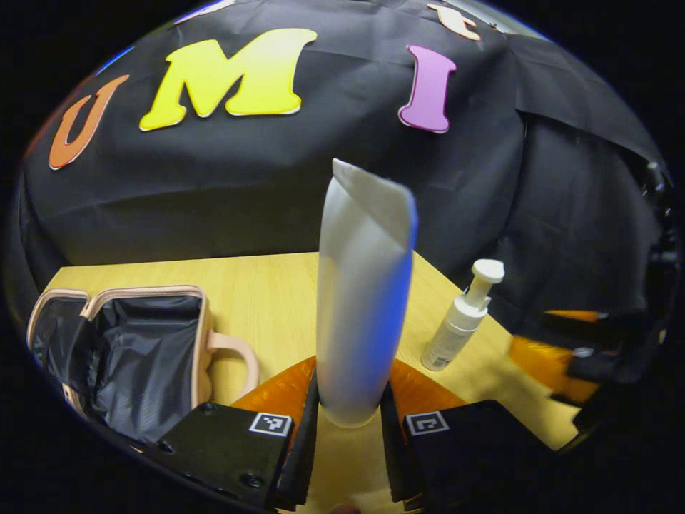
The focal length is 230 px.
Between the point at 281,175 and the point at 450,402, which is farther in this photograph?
the point at 281,175

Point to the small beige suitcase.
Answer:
(134, 349)

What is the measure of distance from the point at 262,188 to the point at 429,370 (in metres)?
0.446

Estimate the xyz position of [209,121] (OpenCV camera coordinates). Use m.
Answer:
(-0.247, -0.279, 0.286)

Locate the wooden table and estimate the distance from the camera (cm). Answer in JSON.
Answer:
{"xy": [270, 293], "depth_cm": 38.5}

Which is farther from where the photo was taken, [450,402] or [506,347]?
[506,347]

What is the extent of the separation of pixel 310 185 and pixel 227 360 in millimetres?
370

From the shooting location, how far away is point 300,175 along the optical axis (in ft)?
1.324

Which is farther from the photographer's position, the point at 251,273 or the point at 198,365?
the point at 251,273

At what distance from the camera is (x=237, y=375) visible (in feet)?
0.719

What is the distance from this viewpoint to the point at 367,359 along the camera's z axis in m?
0.080

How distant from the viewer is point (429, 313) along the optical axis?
0.365 metres

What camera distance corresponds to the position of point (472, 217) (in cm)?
57.1

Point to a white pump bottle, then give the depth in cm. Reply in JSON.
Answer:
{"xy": [459, 328], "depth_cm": 20.7}

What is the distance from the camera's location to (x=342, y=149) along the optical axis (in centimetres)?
39.7

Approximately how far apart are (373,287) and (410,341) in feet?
0.937

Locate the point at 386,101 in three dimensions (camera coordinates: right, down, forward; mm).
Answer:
(85, -365, 356)

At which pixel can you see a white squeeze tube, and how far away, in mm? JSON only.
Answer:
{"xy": [362, 285], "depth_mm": 72}

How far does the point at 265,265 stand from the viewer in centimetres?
45.5

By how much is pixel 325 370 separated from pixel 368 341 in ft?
0.110

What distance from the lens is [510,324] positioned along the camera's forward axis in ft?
1.966
